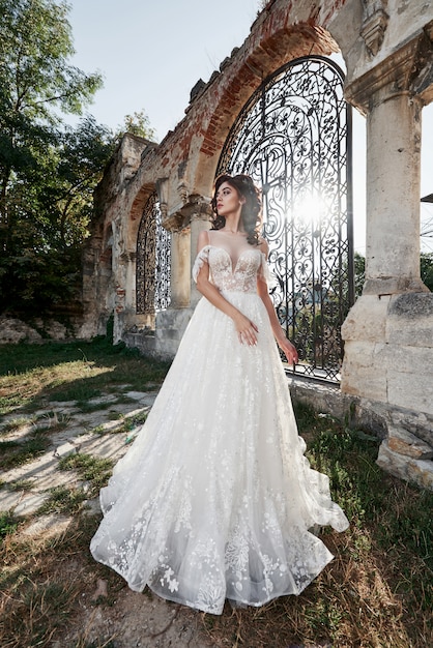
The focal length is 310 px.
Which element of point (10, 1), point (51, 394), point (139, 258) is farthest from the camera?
point (10, 1)

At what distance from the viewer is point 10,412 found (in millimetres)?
3738

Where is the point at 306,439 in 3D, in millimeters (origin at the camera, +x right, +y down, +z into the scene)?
(788, 1015, 2709)

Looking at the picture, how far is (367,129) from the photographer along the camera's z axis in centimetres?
269

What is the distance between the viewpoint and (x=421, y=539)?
5.20 ft

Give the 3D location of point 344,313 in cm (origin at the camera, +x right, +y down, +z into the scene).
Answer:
(143, -12, 344)

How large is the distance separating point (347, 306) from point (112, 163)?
36.6 feet

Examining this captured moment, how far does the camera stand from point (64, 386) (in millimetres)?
4984

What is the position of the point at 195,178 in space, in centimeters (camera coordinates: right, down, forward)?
(-38, -263, 556)

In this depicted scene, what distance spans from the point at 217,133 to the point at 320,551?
5.85m

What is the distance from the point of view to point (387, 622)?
4.04ft

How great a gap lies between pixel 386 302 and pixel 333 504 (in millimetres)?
1568

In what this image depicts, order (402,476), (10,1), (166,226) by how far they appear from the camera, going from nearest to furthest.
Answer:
(402,476) → (166,226) → (10,1)

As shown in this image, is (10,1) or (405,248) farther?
(10,1)

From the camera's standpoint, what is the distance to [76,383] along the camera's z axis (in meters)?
5.16

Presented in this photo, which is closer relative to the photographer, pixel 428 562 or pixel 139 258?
pixel 428 562

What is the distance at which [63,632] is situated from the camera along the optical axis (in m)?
1.19

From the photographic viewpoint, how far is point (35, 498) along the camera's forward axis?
2.04 metres

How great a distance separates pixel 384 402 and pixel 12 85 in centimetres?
1697

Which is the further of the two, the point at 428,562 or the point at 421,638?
the point at 428,562

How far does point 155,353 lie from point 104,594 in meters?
5.81

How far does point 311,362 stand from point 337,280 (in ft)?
3.45

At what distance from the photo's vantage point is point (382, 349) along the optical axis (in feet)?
8.12
